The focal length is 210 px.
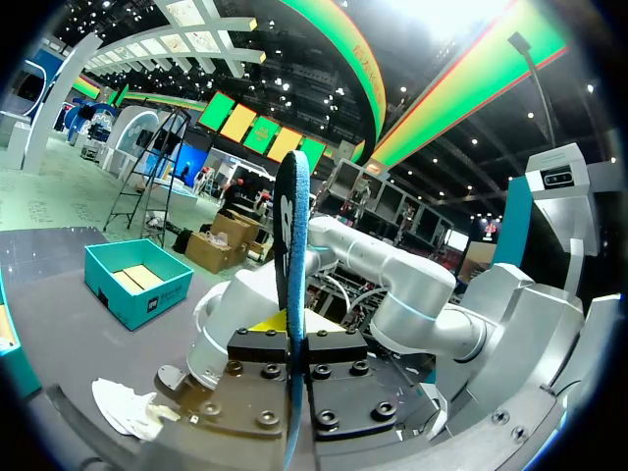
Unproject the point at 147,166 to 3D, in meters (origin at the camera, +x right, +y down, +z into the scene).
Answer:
(-3.980, -1.714, 3.891)

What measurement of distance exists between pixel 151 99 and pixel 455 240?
12.92 metres

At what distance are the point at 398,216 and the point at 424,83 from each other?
361.0 centimetres

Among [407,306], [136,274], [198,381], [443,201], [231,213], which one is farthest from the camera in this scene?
[443,201]

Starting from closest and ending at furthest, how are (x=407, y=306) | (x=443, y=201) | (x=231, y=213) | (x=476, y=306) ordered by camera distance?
(x=407, y=306) → (x=476, y=306) → (x=231, y=213) → (x=443, y=201)

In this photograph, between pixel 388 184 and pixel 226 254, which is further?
pixel 226 254

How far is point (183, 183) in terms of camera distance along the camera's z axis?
6.01m

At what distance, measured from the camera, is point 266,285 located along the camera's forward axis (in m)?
0.28

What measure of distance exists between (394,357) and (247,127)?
7.41 meters

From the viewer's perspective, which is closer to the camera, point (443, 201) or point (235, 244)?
point (235, 244)

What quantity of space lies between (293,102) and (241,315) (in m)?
7.34

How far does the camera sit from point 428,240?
7.593ft

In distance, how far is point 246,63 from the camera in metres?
4.36

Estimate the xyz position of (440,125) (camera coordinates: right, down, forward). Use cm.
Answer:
(305.5, -249.5, 352.1)

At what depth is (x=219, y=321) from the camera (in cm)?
24.8

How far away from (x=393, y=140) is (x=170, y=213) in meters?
5.99

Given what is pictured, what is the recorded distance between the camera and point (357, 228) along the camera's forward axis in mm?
2434

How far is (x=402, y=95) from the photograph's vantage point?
12.751 ft

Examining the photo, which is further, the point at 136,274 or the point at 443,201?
the point at 443,201

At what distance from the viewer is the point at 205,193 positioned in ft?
21.06

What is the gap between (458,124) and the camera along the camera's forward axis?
345.3 centimetres

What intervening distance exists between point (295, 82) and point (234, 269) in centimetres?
538.8

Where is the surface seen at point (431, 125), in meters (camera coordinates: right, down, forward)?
(2.911, -2.546, 3.695)
